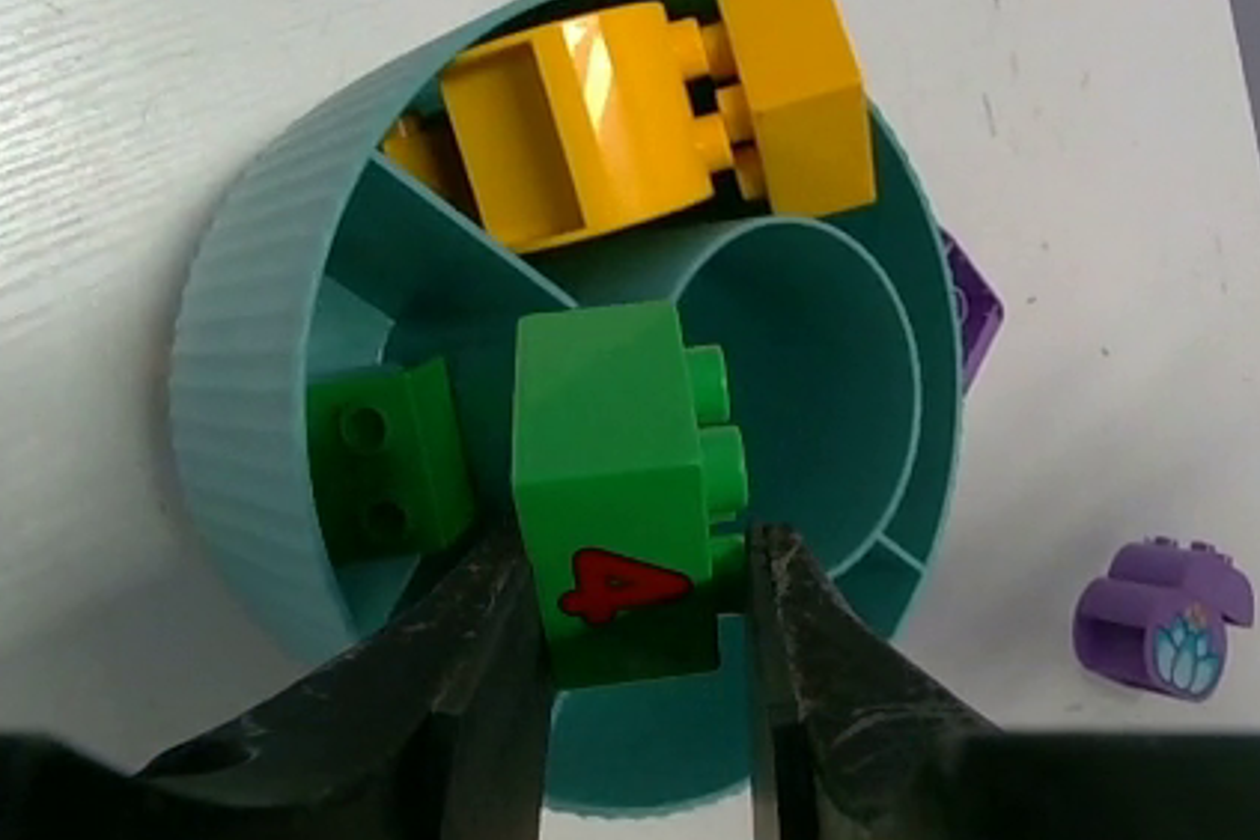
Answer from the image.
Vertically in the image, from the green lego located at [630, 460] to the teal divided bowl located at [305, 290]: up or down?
Up

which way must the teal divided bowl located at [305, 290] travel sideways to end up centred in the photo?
Right

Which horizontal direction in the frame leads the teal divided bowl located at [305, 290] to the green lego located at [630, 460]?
Right

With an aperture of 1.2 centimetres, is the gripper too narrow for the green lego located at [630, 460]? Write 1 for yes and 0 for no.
1

